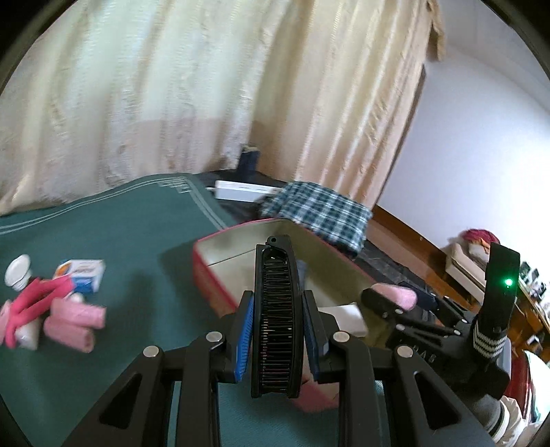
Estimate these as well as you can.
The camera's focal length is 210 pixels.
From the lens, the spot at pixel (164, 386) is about 6cm away.
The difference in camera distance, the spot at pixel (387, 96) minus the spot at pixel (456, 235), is -105cm.
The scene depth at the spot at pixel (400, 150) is 199cm.
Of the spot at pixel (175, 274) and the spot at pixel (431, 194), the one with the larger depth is the spot at pixel (431, 194).
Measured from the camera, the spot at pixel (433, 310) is 18cm away.
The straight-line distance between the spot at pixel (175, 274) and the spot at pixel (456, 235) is 278cm.
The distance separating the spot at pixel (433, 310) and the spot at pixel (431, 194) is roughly 246cm.
